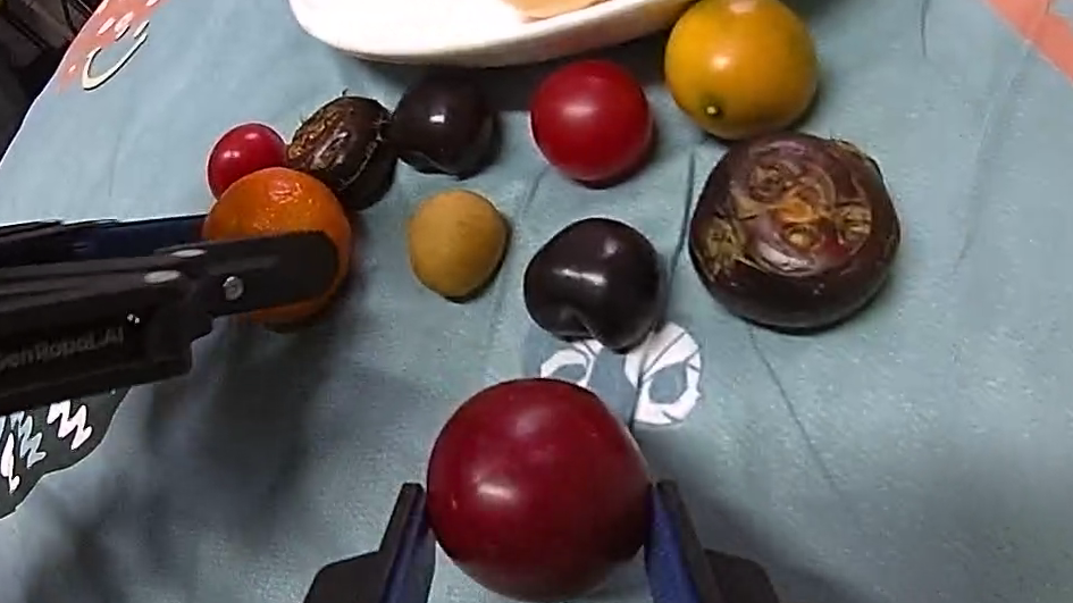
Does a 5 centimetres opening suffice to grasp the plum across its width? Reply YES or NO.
YES
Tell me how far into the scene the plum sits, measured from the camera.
10.3 centimetres
